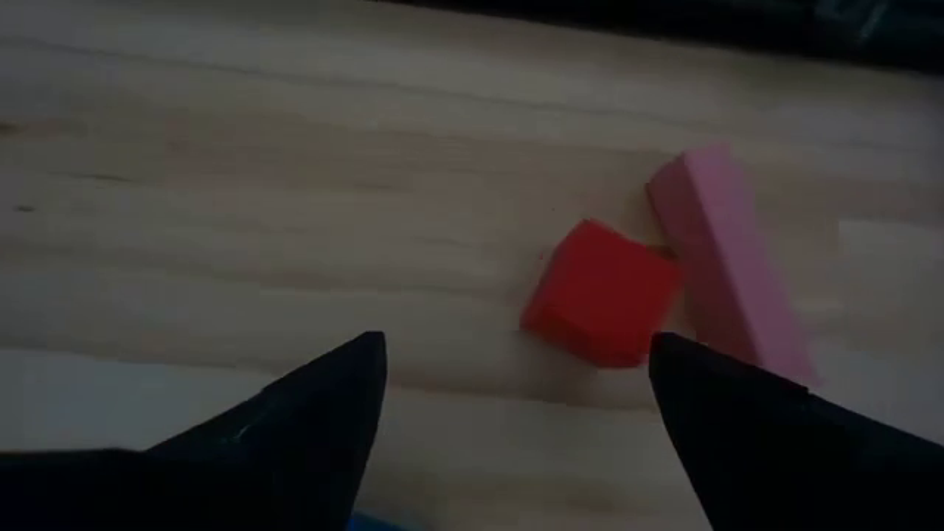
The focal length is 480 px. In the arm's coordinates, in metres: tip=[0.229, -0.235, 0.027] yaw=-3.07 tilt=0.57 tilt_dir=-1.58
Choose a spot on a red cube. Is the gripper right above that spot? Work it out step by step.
Red cube: at (604, 292)
Where the gripper would land: (503, 355)
Error right in the image ~ 0.024 m
Error up in the image ~ 0.016 m
Image right, in the arm's axes = (cos(yaw), sin(yaw)) = (cos(-3.07), sin(-3.07)) = (-0.997, -0.072)
Image up, in the arm's axes = (-sin(yaw), cos(yaw)) = (0.072, -0.997)
Move = error right * image right + error up * image up = 0.024 * (-0.997, -0.072) + 0.016 * (0.072, -0.997) = (-0.023, -0.018) m
New position = tip + move = (0.229, -0.235) + (-0.023, -0.018) = (0.206, -0.253) m
Distance to move = sqrt((-0.023)**2 + (-0.018)**2) = 0.029 m
Lined up (within 0.02 m)? 0.029 >= 0.02, so no
